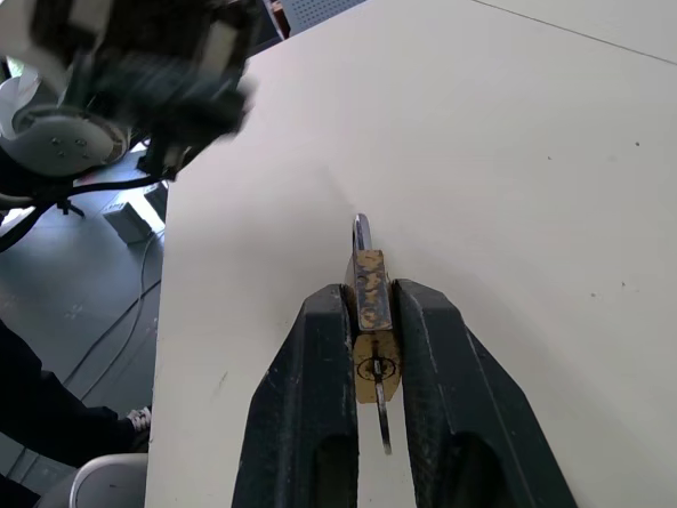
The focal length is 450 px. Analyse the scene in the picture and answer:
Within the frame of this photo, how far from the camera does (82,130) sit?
0.714 ft

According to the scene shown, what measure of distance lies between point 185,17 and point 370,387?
0.398ft

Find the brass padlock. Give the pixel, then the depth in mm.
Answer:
(371, 288), 90 mm

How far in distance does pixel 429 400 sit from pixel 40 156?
9.68 inches

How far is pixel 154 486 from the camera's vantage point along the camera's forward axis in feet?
0.667

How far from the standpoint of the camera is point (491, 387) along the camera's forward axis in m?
0.066

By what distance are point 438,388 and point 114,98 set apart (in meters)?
0.115

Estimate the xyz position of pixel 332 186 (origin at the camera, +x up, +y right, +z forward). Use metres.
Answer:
(0.048, -0.004, 0.322)

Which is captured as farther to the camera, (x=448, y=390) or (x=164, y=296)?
(x=164, y=296)

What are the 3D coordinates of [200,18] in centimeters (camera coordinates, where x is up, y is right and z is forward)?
(7.3, -4.3, 13.7)

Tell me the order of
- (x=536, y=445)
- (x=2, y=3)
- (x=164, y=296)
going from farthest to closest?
(x=164, y=296) > (x=2, y=3) > (x=536, y=445)

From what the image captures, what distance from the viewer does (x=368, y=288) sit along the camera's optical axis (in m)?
0.090

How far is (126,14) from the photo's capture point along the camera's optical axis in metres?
0.125

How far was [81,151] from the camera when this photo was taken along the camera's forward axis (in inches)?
9.01

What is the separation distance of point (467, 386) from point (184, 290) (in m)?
0.262

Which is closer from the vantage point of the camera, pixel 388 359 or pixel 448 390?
pixel 448 390

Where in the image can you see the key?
[383,420]

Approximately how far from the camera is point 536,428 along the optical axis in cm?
6.2

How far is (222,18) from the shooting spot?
0.455ft
